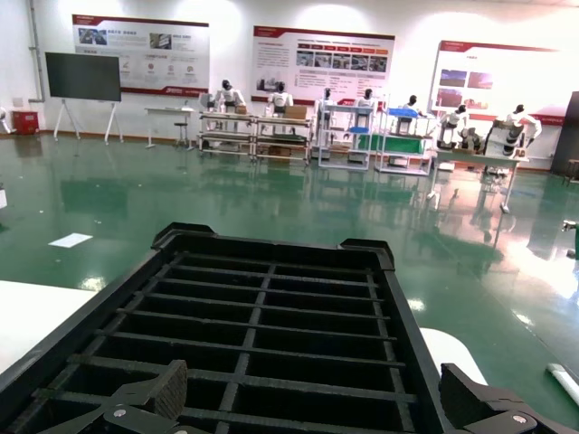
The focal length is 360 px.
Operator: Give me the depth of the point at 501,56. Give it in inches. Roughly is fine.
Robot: 225 inches
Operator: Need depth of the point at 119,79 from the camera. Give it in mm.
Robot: 6017 millimeters
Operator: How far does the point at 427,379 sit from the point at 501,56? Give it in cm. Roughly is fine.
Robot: 693 centimeters
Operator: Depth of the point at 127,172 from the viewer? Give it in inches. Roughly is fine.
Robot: 181 inches
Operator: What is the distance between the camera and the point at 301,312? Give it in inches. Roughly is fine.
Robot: 16 inches
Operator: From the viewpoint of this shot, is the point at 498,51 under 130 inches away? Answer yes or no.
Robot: no
